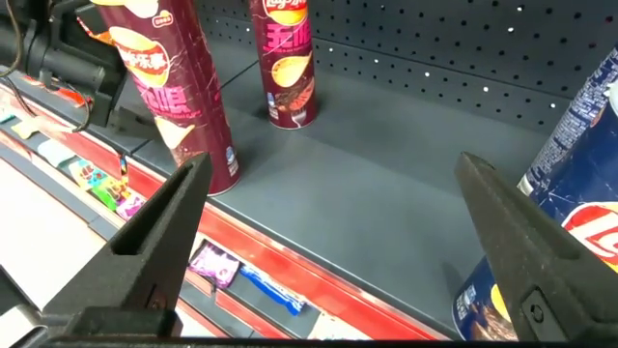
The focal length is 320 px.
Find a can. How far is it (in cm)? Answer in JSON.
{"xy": [155, 30], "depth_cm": 21.9}
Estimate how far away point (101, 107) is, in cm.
34.0
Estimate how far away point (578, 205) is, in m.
0.134
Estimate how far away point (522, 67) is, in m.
0.365
